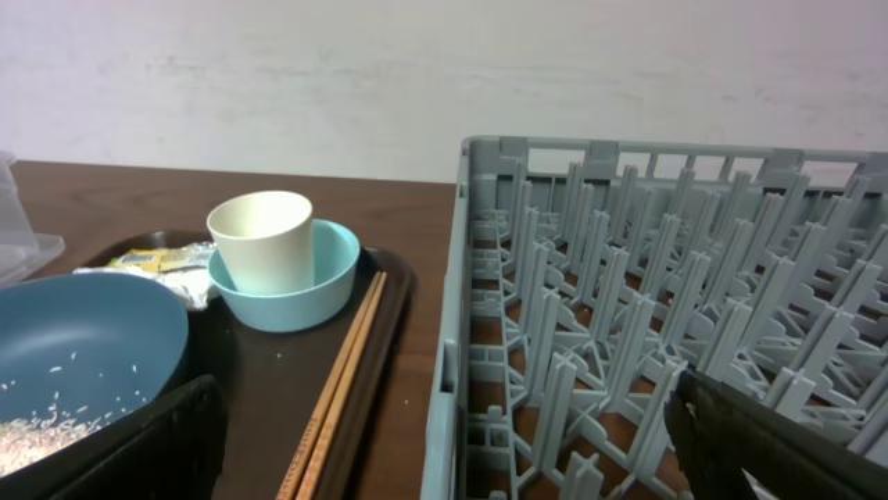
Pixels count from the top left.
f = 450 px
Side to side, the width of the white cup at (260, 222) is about 2.6 inches.
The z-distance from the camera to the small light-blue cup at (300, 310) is 13.3 inches.
